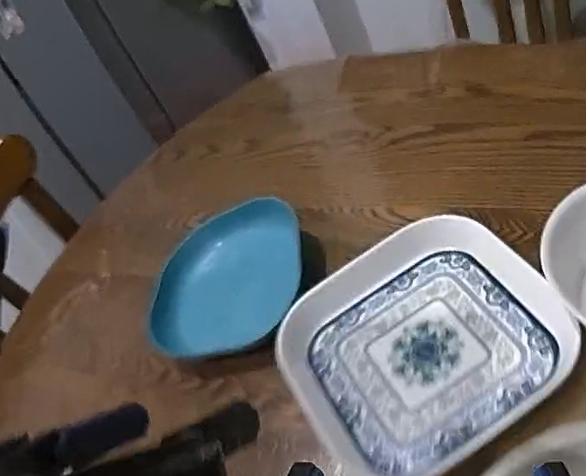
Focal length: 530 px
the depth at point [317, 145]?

45.2 centimetres

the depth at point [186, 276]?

40.6 centimetres

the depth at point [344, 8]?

131.0 centimetres

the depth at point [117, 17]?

109.6 centimetres

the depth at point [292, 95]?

54.6 centimetres

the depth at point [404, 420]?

24.3 centimetres

